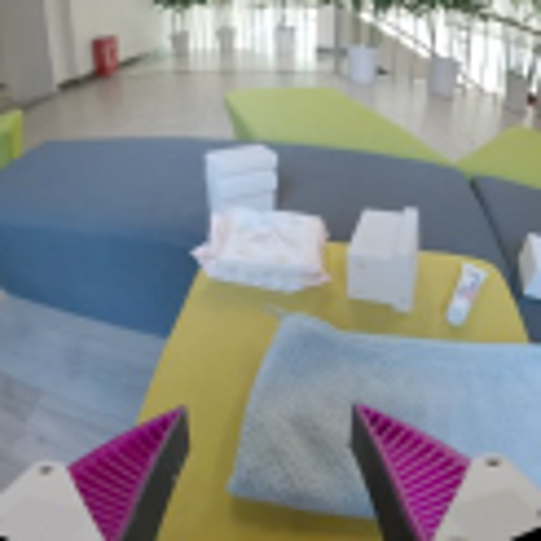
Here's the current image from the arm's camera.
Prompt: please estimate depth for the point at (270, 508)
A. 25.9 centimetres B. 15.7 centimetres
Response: A

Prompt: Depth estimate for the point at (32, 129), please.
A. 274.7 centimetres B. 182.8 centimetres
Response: A

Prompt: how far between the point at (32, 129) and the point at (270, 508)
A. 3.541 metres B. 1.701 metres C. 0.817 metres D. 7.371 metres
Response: A

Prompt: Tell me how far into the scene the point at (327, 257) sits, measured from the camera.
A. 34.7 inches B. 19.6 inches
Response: B

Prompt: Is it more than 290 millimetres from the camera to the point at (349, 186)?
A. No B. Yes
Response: B

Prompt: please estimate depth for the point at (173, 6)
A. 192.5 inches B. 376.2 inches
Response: A

